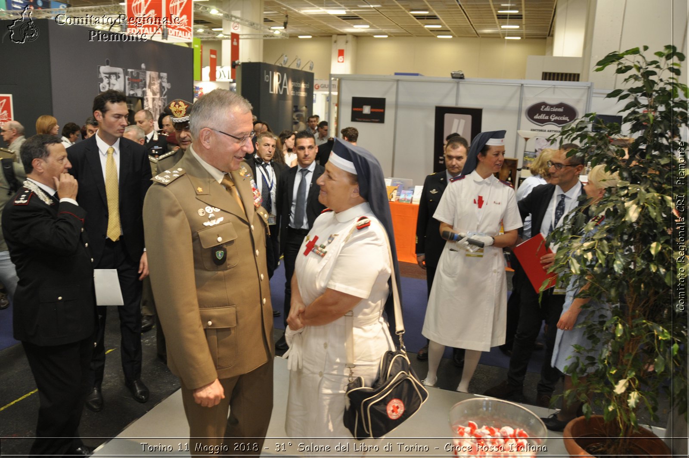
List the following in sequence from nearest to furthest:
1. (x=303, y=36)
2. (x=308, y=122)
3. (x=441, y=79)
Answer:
(x=441, y=79), (x=308, y=122), (x=303, y=36)

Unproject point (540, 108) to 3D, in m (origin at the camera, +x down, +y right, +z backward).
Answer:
(-1.86, 3.02, -8.01)

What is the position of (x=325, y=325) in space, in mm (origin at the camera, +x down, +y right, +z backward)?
(389, -75, -2082)

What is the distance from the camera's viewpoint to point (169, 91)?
400 inches

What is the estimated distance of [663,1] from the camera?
7.23m

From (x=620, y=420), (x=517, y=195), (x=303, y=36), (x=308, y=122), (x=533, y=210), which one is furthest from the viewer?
(x=303, y=36)

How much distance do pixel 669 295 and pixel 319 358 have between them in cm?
128

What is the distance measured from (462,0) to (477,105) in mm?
8086

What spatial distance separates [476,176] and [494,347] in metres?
1.88

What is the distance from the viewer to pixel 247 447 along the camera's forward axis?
2.19 metres

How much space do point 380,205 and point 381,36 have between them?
22.5 meters

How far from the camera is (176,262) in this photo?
1.79m

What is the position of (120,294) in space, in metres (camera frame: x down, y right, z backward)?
(0.38, -1.31, -3.02)

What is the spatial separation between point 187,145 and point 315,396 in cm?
239

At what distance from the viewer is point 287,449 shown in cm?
282

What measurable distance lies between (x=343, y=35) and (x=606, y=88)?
17042 millimetres

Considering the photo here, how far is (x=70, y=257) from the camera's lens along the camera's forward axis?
246cm

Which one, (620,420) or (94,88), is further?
(94,88)

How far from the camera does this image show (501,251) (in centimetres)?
339

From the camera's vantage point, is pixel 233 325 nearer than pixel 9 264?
Yes

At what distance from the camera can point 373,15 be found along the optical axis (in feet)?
58.7

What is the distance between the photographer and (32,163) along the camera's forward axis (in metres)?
2.42

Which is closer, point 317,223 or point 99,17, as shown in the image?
point 317,223
